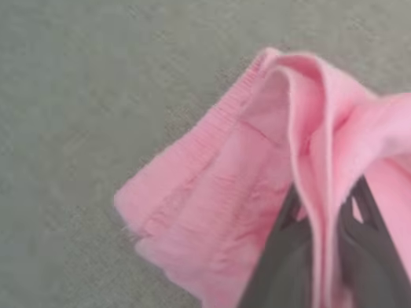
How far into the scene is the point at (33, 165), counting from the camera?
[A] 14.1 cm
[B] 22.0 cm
B

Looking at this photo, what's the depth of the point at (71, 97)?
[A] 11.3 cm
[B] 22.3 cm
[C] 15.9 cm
B

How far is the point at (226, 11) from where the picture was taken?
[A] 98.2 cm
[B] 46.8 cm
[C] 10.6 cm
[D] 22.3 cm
D

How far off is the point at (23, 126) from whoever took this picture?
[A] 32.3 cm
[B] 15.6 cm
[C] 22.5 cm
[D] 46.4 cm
C

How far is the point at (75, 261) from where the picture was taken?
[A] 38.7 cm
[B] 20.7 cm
B

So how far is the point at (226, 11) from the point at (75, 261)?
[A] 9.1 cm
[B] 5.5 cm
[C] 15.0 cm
C

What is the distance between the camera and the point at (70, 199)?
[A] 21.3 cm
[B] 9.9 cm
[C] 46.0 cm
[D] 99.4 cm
A

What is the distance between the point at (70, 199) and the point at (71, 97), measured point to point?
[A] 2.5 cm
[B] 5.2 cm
B

